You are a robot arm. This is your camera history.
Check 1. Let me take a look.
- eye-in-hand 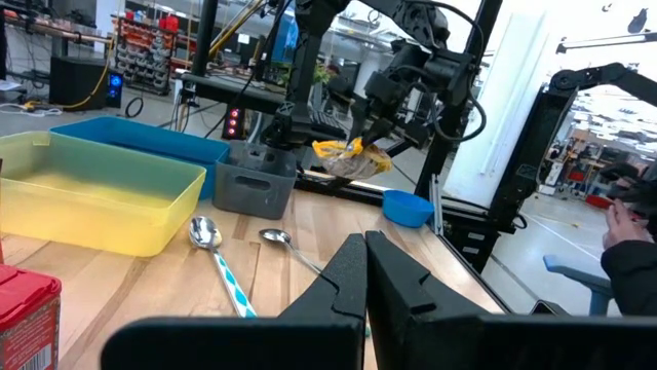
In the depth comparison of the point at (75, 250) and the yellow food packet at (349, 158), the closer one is the point at (75, 250).
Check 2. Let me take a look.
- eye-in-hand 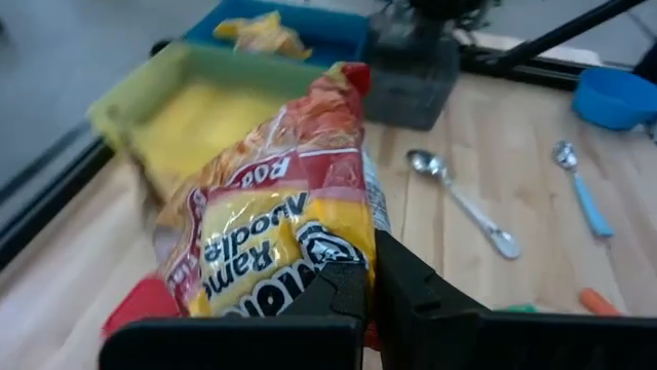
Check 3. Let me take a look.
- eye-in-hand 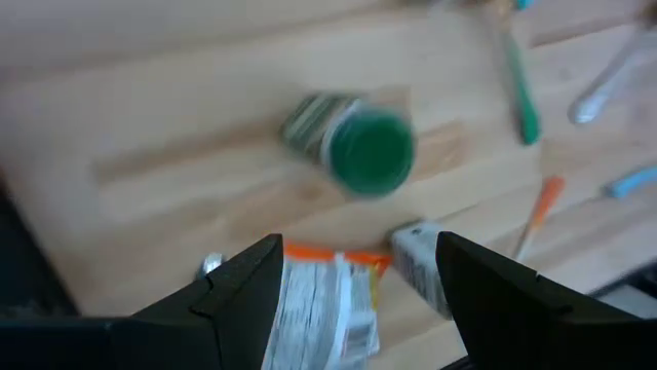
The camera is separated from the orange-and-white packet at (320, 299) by 9.8 inches.
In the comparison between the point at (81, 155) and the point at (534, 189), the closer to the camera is the point at (81, 155).
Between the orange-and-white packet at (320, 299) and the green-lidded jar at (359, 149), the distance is 5.5 inches.
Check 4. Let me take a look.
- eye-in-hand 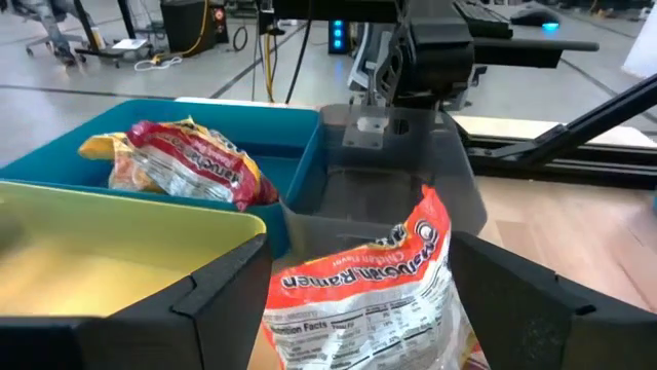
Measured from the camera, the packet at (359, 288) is 6.2 inches away.
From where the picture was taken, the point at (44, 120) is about 100.4 inches away.
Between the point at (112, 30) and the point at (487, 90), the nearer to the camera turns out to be the point at (487, 90).
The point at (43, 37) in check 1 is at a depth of 144.5 inches.
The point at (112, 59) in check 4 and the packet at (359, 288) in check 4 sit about 189.7 inches from each other.
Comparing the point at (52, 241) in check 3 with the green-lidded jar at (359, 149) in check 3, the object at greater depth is the point at (52, 241) in check 3.
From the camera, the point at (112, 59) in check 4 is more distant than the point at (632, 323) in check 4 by 151.4 inches.
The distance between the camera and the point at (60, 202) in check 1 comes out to 13.9 inches.
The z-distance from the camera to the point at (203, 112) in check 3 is 8.9 inches.
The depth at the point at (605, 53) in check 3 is 13.4 inches.
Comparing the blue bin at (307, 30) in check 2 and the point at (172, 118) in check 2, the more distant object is the blue bin at (307, 30) in check 2.
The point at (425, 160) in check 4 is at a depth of 14.9 inches.
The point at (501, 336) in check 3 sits 2.9 inches from the camera.
